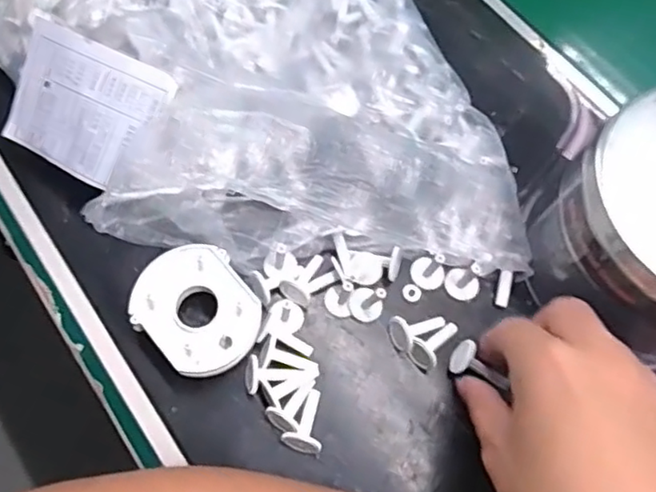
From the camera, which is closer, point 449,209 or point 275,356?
point 275,356

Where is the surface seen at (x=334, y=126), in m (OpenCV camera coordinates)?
(0.003, -0.080, 0.408)

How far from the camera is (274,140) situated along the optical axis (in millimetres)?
397

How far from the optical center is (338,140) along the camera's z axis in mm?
408

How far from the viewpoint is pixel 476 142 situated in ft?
1.306

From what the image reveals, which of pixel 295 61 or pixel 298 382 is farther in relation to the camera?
pixel 295 61

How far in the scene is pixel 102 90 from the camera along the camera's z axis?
0.356m

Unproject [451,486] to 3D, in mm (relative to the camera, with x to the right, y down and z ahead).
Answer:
(66, 131, 356)

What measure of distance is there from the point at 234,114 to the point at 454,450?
0.780 feet

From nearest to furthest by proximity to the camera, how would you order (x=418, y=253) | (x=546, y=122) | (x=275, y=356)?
1. (x=275, y=356)
2. (x=418, y=253)
3. (x=546, y=122)

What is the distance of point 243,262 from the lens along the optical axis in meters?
0.377

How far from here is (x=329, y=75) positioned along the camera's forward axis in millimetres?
409

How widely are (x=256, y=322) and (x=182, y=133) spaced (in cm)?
12.4

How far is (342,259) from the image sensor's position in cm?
37.7

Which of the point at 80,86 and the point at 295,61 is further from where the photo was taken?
the point at 295,61

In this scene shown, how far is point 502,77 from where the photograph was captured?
1.458 ft

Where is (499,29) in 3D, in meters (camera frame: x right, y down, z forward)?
(0.126, -0.162, 0.462)

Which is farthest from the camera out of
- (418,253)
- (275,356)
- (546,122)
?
(546,122)

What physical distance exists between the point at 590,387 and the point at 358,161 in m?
0.200

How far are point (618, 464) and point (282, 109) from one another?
0.876 feet

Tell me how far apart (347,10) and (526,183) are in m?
0.167

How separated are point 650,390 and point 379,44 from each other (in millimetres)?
262

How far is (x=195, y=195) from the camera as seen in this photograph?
354mm
